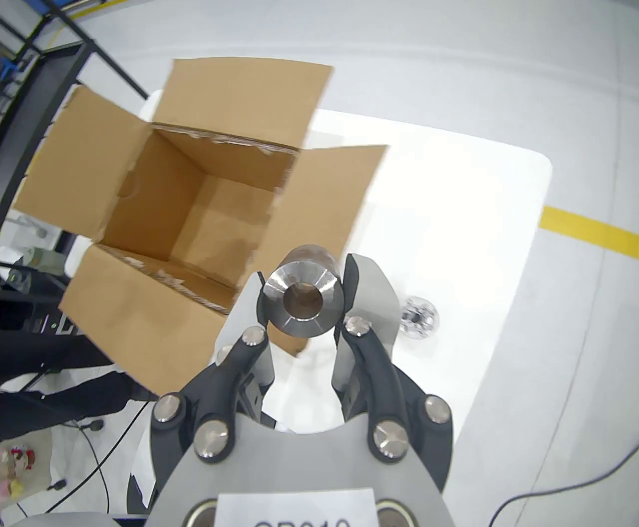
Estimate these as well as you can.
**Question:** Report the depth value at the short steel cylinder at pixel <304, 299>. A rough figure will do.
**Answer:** about 4in

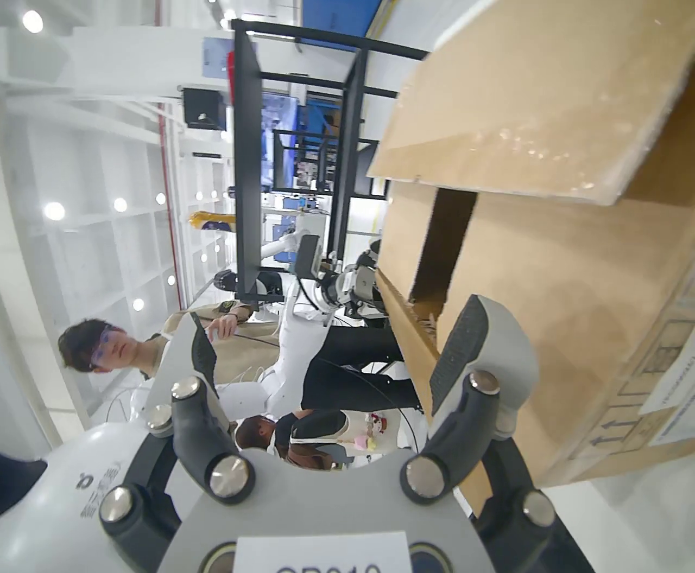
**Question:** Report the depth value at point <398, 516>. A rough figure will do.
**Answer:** about 2in

